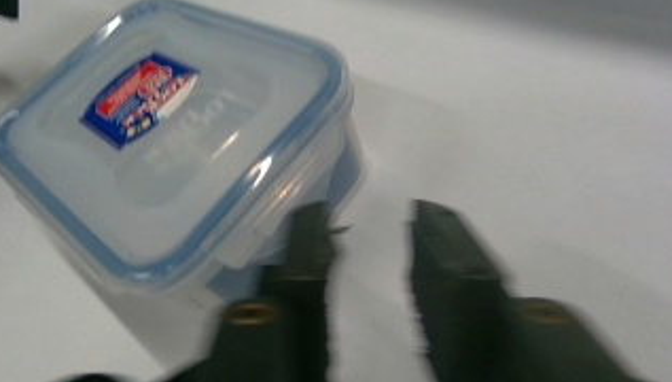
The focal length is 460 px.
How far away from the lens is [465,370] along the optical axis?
0.246 feet

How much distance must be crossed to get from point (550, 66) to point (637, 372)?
115 millimetres

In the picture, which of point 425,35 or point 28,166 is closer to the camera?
point 28,166

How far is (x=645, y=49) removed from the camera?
0.173 m

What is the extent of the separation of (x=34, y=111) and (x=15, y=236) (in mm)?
84

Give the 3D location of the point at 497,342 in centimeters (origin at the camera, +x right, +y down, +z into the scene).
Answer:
(2.6, 2.5, 7.3)

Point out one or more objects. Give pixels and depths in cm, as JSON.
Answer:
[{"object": "container", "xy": [170, 141], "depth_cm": 13.7}]

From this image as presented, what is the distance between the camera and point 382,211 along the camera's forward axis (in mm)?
165

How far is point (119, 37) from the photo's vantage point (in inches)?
6.85

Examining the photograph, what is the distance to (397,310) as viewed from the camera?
0.469ft

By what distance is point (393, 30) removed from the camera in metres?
0.220

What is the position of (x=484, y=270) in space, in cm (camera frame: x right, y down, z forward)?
(2.5, 1.3, 7.6)

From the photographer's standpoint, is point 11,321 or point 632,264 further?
point 11,321

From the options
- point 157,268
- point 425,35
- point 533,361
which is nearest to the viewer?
point 533,361

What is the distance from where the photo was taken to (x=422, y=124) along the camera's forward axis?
183 mm

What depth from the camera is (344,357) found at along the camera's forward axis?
0.457ft

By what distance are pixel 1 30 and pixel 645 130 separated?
41.1 centimetres
